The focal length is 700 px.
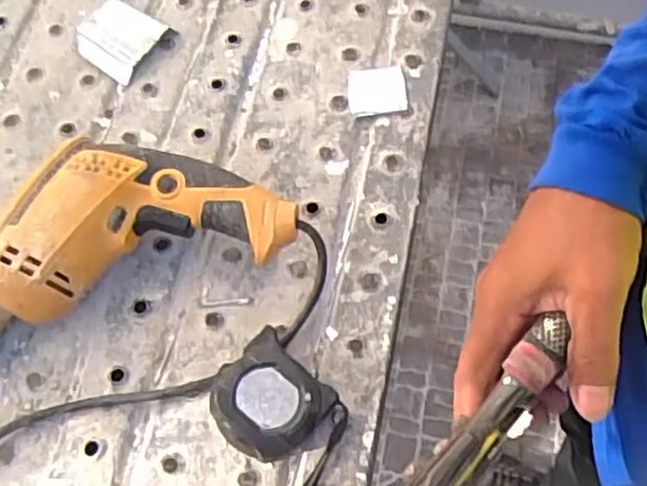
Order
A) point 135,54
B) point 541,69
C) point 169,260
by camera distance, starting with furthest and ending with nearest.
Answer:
1. point 541,69
2. point 135,54
3. point 169,260

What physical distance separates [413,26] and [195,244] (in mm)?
267

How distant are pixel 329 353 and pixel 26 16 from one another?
0.42 m

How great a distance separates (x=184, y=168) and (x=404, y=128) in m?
0.18

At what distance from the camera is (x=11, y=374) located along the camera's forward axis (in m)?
0.50

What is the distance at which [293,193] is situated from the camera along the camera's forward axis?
0.55 meters

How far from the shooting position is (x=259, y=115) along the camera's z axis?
57.9 centimetres

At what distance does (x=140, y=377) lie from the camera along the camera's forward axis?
0.49 meters

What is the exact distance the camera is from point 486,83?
5.555ft

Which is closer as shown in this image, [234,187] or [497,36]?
[234,187]

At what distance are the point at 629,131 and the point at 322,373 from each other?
0.843 feet

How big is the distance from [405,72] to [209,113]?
165 millimetres

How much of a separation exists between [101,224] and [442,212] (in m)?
1.15

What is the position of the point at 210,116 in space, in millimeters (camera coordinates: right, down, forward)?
(-92, -103, 575)

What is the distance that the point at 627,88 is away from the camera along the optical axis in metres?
0.33

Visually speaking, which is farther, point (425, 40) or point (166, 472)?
point (425, 40)

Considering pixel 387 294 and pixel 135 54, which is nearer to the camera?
pixel 387 294

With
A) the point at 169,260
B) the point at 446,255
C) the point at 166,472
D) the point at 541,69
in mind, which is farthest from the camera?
the point at 541,69

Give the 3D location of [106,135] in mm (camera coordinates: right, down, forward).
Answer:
(-177, -88, 579)

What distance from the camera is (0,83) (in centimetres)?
60.9

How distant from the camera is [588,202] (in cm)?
32.4

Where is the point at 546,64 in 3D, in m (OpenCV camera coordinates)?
(0.548, -0.438, 1.709)

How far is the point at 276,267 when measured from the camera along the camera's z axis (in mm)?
515
